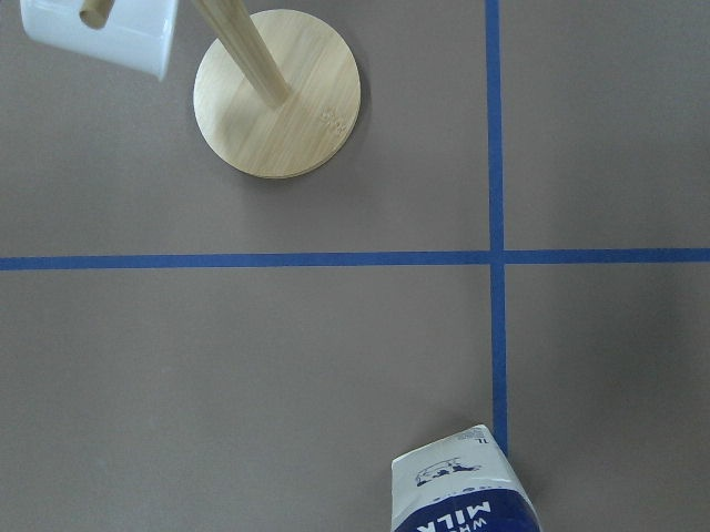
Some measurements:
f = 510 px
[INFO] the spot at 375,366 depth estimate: 15 inches
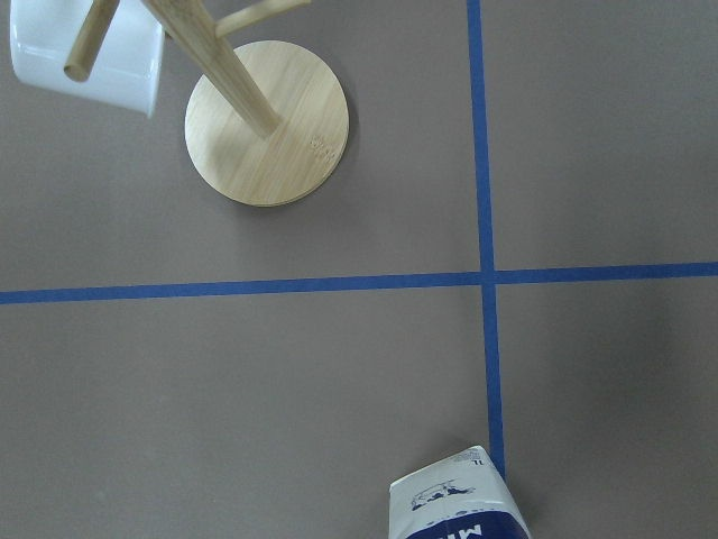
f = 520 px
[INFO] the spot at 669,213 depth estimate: 15 inches
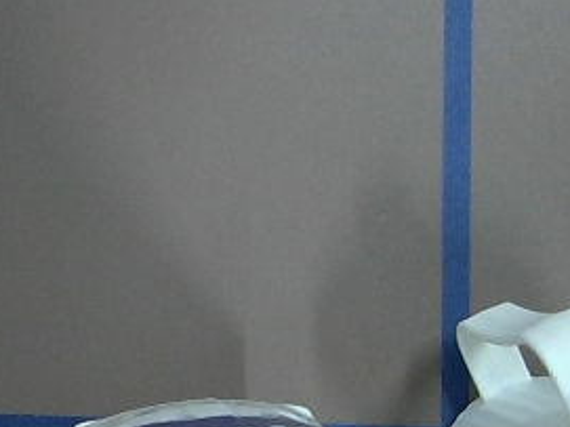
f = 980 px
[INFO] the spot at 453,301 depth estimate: 14 inches
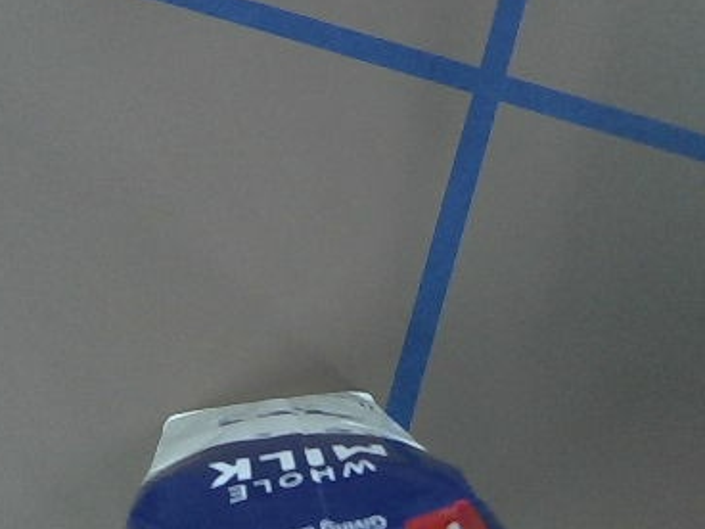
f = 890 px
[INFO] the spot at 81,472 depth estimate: 12 inches
